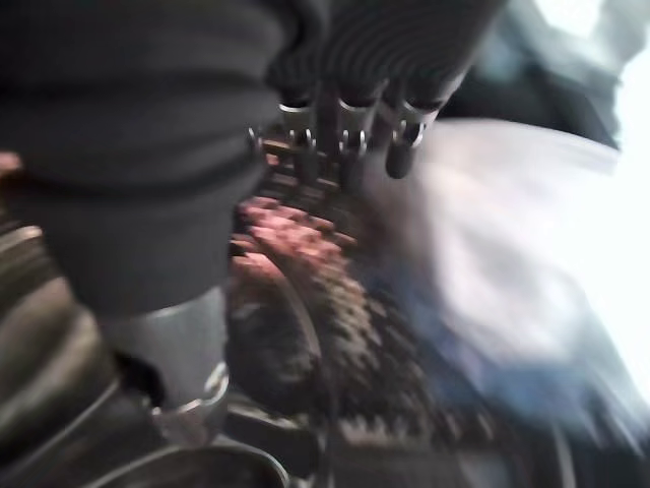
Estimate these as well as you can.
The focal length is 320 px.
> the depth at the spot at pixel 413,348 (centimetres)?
It's 16.0 cm away.
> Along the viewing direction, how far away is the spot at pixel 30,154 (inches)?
Close to 1.6 in.
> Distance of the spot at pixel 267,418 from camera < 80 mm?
no
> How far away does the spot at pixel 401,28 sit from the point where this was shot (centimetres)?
Depth: 5.7 cm.
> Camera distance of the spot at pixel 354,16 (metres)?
I'd say 0.054 m.
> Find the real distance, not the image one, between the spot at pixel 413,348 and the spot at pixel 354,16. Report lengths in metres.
I get 0.143 m.
